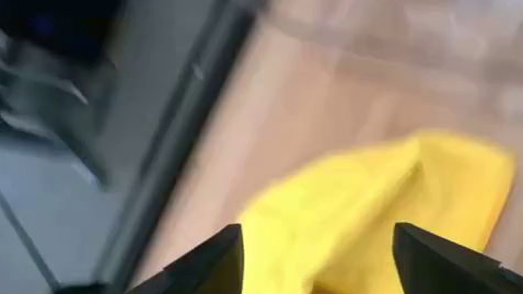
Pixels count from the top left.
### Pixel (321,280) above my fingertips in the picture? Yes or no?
No.

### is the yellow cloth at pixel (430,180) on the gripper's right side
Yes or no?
Yes

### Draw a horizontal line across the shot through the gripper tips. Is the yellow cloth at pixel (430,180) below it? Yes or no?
No.

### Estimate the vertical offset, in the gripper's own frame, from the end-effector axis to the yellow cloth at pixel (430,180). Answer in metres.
Shift 0.023 m down.

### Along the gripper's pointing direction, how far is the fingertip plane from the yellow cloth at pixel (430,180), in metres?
0.124 m or so.

